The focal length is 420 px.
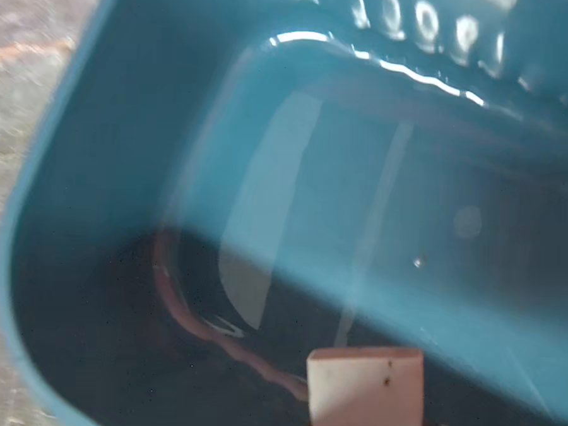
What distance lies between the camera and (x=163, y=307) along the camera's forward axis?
0.20m

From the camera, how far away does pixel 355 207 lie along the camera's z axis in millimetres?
178

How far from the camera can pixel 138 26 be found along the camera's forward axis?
6.54 inches

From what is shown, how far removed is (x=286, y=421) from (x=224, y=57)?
0.15m

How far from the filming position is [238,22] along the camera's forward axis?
0.609 feet

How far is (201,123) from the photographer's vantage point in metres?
0.20

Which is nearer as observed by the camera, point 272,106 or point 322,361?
point 322,361

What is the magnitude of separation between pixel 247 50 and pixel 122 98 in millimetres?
56

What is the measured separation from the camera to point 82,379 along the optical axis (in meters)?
0.16

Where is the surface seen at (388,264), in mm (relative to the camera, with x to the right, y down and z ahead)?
(44, 20, 171)

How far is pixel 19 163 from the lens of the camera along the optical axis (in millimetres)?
243

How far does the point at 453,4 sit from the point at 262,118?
0.10 metres

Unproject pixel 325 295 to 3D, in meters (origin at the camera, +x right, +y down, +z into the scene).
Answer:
(0.019, 0.032, 0.179)

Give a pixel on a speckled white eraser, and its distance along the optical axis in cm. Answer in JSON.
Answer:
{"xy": [363, 386], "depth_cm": 8.8}

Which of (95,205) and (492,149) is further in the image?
(95,205)

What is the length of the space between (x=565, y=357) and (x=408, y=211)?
3.15 inches

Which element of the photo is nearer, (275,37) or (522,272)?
(522,272)

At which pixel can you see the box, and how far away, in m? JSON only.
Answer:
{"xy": [165, 38], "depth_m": 0.177}

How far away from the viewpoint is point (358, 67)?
0.592 ft
